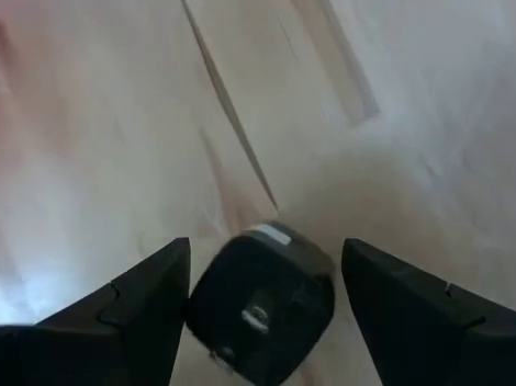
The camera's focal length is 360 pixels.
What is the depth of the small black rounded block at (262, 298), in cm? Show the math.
Physical span ≈ 3.3 cm
Endpoints: (211, 261), (319, 340)
Apparent span = √((319 - 211)² + (340 - 261)²) = 134 px
Distance from the camera = focal length · physical span / apparent span = 360 · 3.3 / 134 = 8.9 cm
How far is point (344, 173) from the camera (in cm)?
11.7
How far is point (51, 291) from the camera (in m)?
0.154
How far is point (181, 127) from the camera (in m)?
0.133
